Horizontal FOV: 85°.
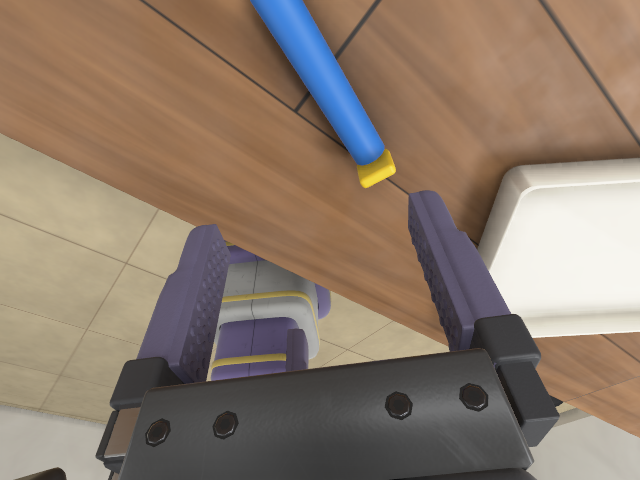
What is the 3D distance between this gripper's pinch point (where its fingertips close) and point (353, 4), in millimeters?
134

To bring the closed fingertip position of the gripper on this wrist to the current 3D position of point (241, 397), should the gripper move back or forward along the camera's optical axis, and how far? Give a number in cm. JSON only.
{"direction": "back", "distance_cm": 6.3}

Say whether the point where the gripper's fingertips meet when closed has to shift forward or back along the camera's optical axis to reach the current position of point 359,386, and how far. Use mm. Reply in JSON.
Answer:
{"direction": "back", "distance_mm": 65}

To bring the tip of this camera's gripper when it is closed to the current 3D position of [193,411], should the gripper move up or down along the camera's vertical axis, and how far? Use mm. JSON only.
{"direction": "down", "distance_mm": 38}

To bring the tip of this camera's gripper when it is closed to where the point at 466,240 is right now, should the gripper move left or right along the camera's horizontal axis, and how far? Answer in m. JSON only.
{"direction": "right", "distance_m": 0.044}

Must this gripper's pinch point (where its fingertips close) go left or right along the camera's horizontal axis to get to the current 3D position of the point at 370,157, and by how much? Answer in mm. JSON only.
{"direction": "right", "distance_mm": 35}

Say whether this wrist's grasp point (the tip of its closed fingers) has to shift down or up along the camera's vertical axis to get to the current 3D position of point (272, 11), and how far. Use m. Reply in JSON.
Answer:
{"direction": "up", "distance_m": 0.105}

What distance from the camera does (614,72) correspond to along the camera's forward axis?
0.215m

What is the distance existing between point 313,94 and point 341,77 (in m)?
0.018

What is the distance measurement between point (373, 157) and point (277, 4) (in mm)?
100

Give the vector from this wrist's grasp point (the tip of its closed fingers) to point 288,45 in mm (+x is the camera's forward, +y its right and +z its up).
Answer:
(50, -14, 95)

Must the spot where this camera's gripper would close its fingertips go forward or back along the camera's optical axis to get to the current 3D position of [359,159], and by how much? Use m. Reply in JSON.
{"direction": "forward", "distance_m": 0.098}

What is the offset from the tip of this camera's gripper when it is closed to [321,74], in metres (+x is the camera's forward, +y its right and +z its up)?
(0.059, 0.003, 0.084)

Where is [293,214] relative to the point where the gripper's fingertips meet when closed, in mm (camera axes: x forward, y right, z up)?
(154, -19, 15)

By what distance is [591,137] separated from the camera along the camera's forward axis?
9.63 inches

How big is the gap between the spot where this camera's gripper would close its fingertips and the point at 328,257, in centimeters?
19.1

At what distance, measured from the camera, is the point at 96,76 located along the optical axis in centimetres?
20.7

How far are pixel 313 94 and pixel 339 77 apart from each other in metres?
0.017

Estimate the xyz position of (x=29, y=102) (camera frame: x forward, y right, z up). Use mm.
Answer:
(216, -179, 85)

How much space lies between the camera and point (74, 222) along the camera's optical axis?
4.159 feet
